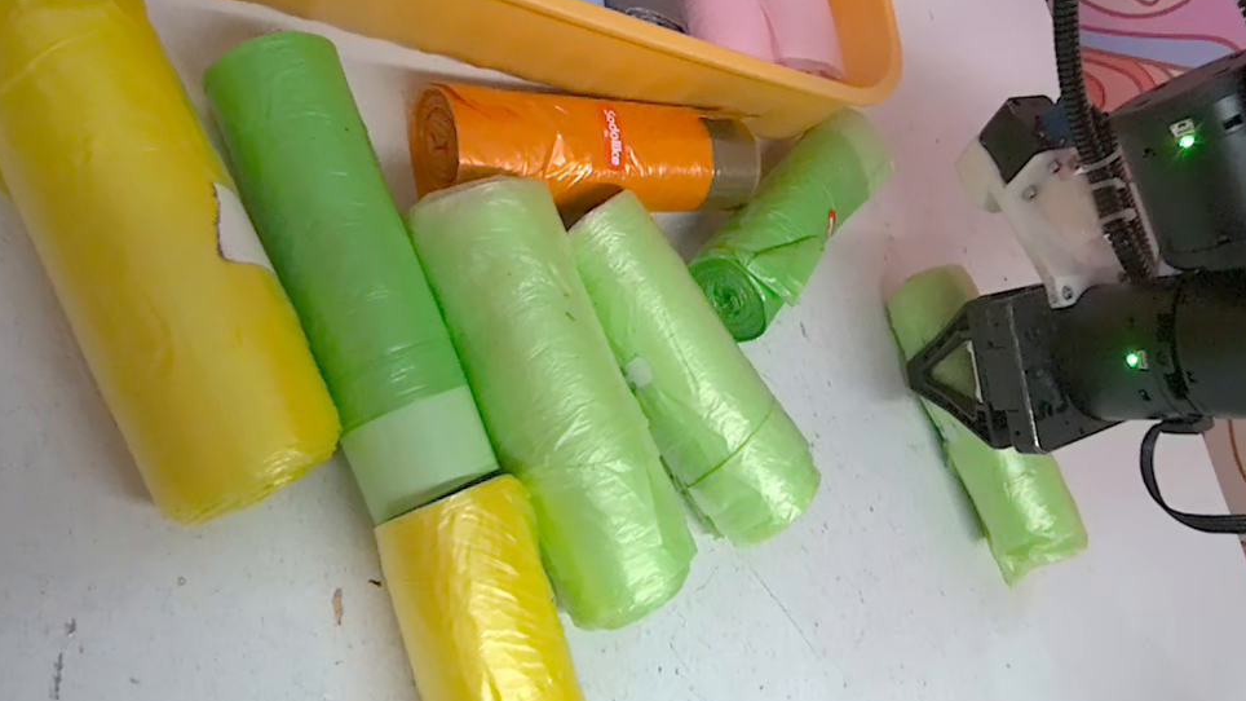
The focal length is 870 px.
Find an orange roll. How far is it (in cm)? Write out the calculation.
Pixel: (680, 158)
Endpoints: (411, 140), (757, 175)
Apparent span = √((757 − 411)² + (175 − 140)²) = 348 px
Real span ≈ 14.7 cm
Depth = focal length × real span ÷ apparent span = 870 × 14.7 ÷ 348 = 36.8 cm
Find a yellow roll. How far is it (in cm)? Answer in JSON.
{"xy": [76, 119], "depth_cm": 22.5}
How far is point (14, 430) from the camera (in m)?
0.230
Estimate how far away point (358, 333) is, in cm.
26.3
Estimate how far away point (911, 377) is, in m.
0.457
